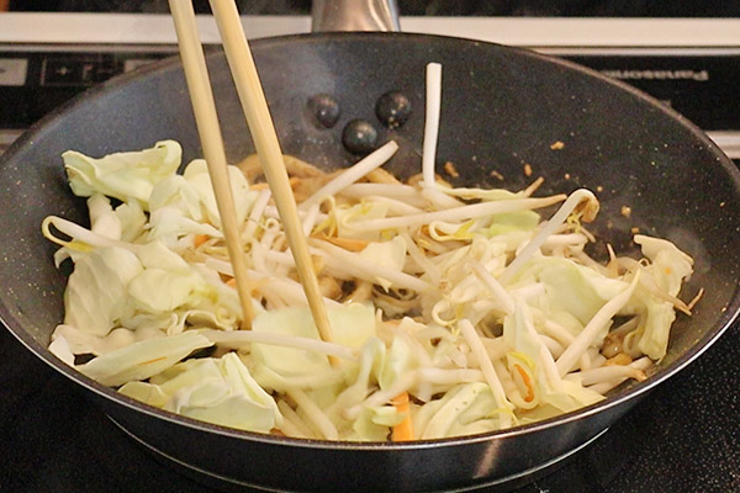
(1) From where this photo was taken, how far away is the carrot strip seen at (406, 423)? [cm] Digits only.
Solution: 49.3
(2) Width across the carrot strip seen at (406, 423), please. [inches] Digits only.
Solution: 0.2
